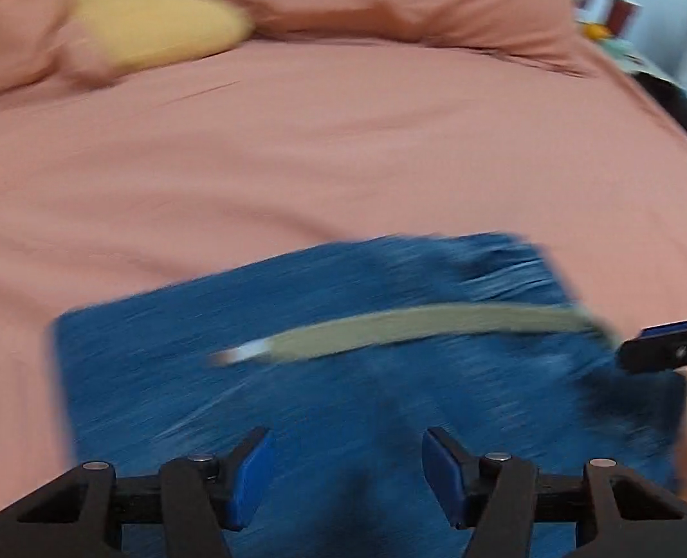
Camera-wise, the spot at pixel <87, 244> or the spot at pixel <114, 161>, which is closer?
Answer:
the spot at pixel <87, 244>
Could you estimate how far the spot at pixel <419, 36> is from the camera in millimeters? No need to be exact. Say it as you would aloud.
Answer:
six hundred thirty-nine millimetres
Which object, the spot at pixel <602, 181> or the spot at pixel <441, 204>, has more distance to the camera?
Answer:
the spot at pixel <602, 181>
